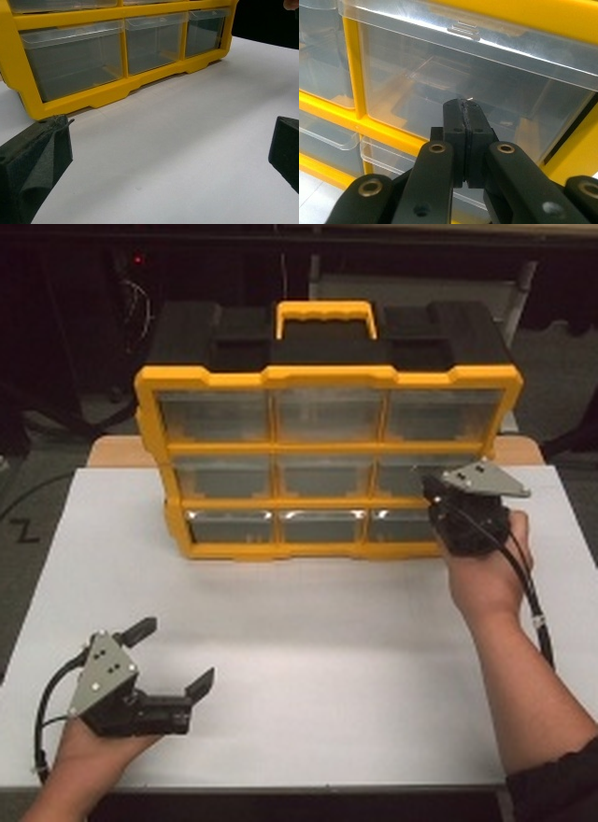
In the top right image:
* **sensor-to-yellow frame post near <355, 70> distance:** 11 centimetres
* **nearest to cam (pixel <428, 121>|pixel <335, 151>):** Pixel <428, 121>
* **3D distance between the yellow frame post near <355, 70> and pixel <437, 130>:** 5 centimetres
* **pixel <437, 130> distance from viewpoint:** 10 centimetres
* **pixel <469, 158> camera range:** 8 centimetres
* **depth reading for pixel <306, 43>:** 10 centimetres
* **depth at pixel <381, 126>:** 14 centimetres
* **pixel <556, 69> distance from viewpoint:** 8 centimetres
